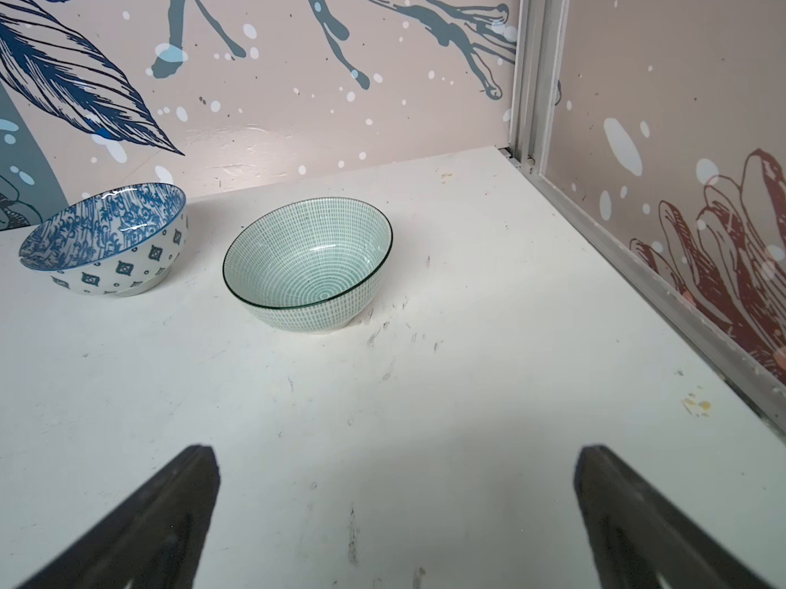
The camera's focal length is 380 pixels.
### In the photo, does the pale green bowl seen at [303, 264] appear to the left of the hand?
yes

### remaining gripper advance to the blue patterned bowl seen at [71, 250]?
226 millimeters in the pointing direction.

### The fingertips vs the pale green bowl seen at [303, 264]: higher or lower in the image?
The fingertips are lower in the image.

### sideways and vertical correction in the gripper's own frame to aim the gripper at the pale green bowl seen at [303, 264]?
To line the gripper up with the pale green bowl seen at [303, 264] in its own frame, it should move 73 millimeters to the left and 57 millimeters down.

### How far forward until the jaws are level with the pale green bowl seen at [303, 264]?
That'd be 200 millimeters.

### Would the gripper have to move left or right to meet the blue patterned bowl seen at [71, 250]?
Left for the blue patterned bowl seen at [71, 250].

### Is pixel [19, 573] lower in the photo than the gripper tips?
Yes.

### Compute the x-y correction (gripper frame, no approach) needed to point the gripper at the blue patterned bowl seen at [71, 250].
Shift 280 millimeters to the left and 59 millimeters down.

